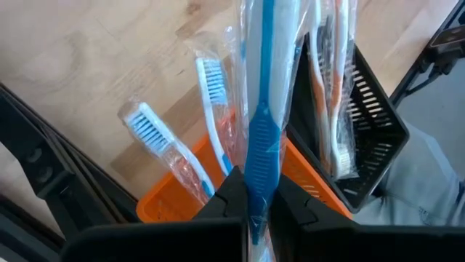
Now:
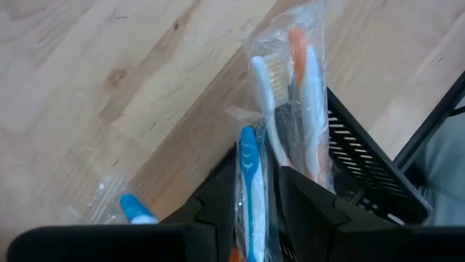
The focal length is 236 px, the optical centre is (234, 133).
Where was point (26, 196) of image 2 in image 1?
[104, 83]
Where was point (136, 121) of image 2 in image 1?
[202, 43]
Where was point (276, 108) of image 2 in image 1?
[322, 21]
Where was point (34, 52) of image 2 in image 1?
out of view
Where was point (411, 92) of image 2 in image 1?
[383, 71]
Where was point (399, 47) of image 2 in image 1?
[374, 38]
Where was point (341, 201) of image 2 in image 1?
on the gripper
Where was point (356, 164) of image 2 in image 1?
[355, 102]
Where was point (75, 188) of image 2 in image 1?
[145, 86]
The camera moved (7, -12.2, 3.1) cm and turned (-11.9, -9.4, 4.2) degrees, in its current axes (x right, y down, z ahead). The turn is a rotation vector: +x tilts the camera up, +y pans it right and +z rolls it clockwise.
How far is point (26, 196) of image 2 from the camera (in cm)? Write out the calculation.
Same point in image 1: (104, 83)
Lens distortion: small
Corrected for the turn = (104, 83) rotated by (11.9, 9.4, -4.2) degrees = (140, 43)
Disparity in y = 43 − 196 = -153 px
Pixels from centre = 43 − 133 = -90 px
Depth = (focal length × move down − pixels from centre × move ahead) ÷ disparity = (236 × (-12.2) − (-90) × 3.1) ÷ (-153) = (-2879.2 − (-279)) ÷ (-153) = -2600.2 ÷ (-153) = 17.0 cm
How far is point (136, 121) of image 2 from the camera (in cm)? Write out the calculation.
Same point in image 1: (202, 43)
Lens distortion: small
Corrected for the turn = (202, 43) rotated by (11.9, 9.4, -4.2) degrees = (231, -16)
Disparity in y = -16 − 121 = -137 px
Pixels from centre = -16 − 133 = -149 px
Depth = (focal length × move down − pixels from centre × move ahead) ÷ disparity = (236 × (-12.2) − (-149) × 3.1) ÷ (-137) = (-2879.2 − (-461.9)) ÷ (-137) = -2417.3 ÷ (-137) = 17.6 cm
